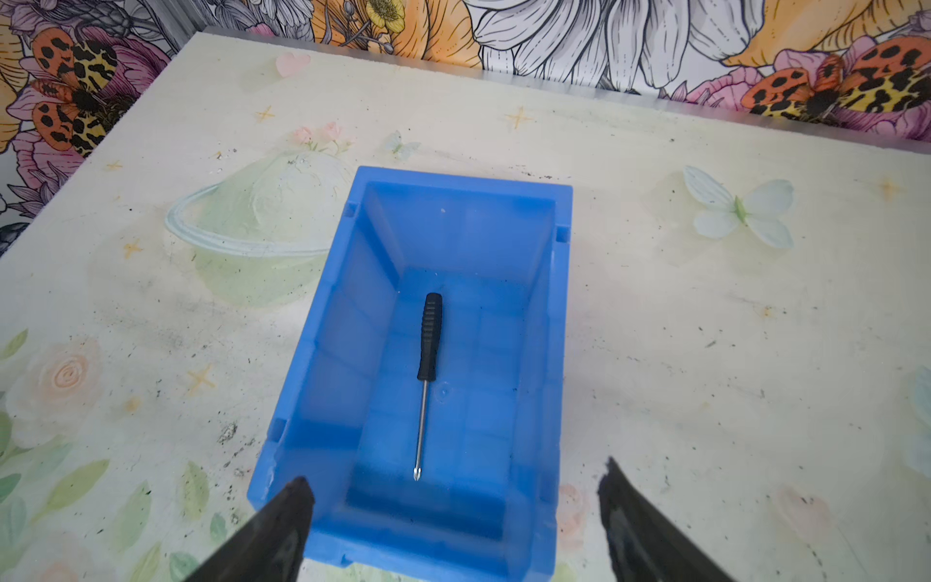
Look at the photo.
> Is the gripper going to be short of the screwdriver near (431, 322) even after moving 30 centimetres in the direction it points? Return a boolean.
False
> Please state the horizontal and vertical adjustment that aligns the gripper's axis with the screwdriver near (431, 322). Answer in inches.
The gripper should go 1 inch left and 2 inches down.
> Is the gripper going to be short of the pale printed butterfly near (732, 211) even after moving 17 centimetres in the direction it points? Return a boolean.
True
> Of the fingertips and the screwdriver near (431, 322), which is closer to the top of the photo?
The screwdriver near (431, 322) is closer to the top edge than the fingertips.
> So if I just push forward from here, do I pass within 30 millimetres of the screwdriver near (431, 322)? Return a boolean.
False
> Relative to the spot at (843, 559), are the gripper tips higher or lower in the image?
The gripper tips are higher in the image.
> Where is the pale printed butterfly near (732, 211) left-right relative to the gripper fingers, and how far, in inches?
It comes to 11 inches right.
